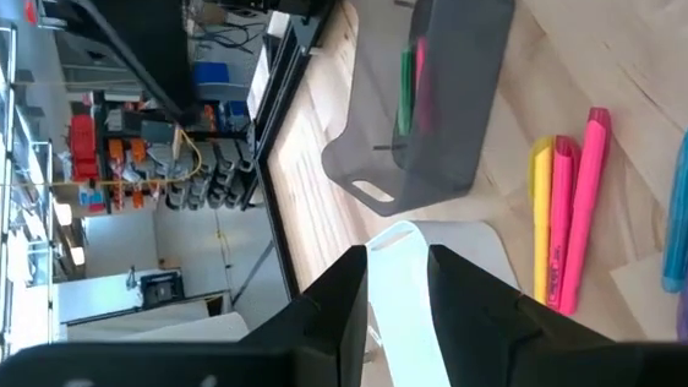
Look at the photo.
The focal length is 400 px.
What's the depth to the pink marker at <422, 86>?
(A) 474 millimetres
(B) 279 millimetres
B
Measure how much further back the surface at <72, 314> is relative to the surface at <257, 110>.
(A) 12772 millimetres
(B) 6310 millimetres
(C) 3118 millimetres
C
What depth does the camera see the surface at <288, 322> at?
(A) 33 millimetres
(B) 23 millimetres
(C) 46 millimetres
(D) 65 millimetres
D
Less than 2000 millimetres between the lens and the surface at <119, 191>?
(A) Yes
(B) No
B
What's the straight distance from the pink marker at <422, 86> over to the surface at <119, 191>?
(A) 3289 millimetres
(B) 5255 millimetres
A
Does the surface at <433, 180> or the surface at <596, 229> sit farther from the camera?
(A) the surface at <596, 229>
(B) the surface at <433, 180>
B
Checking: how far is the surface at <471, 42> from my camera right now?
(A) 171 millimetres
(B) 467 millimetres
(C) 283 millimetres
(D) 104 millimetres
C
